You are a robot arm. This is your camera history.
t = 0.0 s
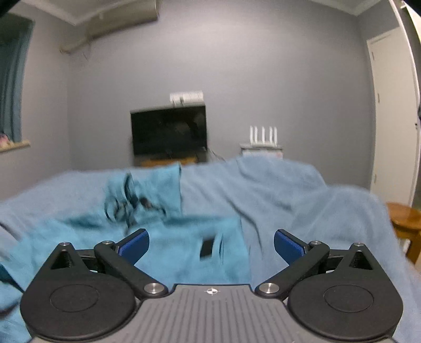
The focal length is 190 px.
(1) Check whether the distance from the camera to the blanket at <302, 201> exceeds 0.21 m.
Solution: Yes.
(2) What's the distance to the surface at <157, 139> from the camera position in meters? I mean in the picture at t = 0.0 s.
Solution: 2.01
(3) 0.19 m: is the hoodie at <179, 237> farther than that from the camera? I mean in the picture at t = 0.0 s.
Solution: Yes.
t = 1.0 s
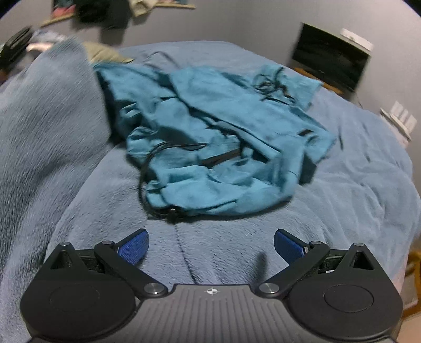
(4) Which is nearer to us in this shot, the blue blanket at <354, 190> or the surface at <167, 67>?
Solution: blue blanket at <354, 190>
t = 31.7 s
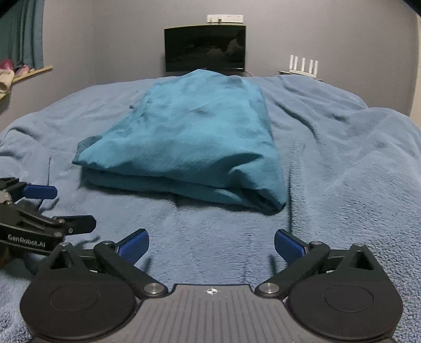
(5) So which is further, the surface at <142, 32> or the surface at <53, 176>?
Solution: surface at <142, 32>
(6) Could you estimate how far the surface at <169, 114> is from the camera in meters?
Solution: 0.30
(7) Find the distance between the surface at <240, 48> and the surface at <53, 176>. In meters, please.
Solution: 1.89
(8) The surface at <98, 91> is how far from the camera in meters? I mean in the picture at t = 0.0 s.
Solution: 2.02
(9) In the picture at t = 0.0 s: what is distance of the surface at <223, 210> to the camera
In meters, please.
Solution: 0.61
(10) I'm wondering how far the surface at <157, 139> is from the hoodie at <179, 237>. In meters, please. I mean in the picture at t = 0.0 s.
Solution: 1.74
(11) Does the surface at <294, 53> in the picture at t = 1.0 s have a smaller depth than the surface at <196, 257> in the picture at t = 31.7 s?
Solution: No.
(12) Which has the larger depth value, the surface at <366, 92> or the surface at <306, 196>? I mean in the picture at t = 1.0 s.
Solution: surface at <366, 92>
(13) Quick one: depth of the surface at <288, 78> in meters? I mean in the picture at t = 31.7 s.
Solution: 0.84
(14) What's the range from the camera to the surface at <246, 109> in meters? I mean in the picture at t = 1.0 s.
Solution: 0.60
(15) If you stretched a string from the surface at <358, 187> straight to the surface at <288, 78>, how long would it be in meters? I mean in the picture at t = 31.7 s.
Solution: 0.85
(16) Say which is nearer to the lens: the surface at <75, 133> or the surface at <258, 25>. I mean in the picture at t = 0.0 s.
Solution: surface at <258, 25>
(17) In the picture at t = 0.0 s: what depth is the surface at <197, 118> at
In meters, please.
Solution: 1.92
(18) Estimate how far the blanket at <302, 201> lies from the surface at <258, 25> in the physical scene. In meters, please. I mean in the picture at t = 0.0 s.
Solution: 2.22
